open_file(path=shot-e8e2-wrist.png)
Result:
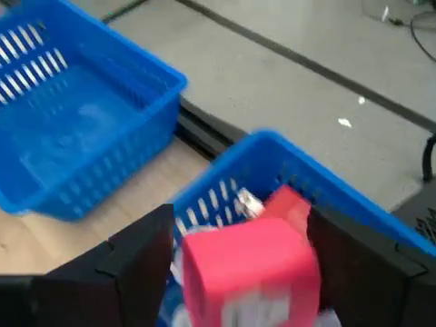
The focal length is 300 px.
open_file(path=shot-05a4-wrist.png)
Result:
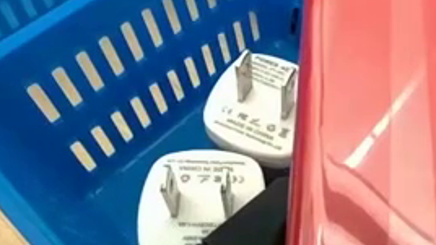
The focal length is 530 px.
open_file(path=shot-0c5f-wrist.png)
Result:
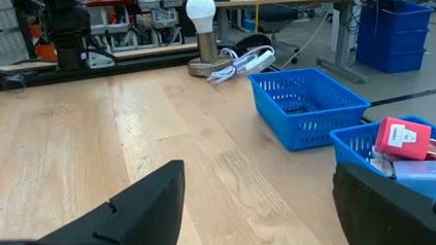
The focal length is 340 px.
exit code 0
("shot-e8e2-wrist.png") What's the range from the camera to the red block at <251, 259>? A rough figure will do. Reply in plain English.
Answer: I'd say 94 millimetres.
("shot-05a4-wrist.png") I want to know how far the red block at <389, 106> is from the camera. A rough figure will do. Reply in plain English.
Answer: The red block at <389, 106> sits about 66 millimetres away.
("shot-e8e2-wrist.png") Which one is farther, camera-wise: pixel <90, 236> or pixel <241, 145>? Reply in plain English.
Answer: Pixel <90, 236> is further.
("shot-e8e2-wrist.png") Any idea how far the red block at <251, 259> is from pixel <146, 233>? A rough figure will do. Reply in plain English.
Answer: Estimated: 36 millimetres.
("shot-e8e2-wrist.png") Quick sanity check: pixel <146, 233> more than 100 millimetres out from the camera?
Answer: No.
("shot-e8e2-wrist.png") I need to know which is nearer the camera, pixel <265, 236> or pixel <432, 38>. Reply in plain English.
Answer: Should be pixel <265, 236>.
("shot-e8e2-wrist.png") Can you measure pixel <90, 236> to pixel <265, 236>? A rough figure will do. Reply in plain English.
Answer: ~130 millimetres
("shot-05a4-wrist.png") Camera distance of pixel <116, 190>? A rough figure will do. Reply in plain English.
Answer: Its depth is about 168 millimetres.
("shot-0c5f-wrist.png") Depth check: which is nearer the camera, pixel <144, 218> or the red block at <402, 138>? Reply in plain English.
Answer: That would be pixel <144, 218>.
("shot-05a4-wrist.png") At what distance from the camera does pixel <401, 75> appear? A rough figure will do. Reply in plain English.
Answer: The depth is 67 millimetres.
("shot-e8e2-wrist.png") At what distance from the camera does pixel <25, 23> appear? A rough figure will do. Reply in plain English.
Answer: 223 millimetres.
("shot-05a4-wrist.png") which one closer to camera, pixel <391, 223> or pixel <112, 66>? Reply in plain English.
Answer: Pretty sure it's pixel <391, 223>.
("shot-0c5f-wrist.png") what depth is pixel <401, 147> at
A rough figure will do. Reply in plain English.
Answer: I'd say 296 millimetres.
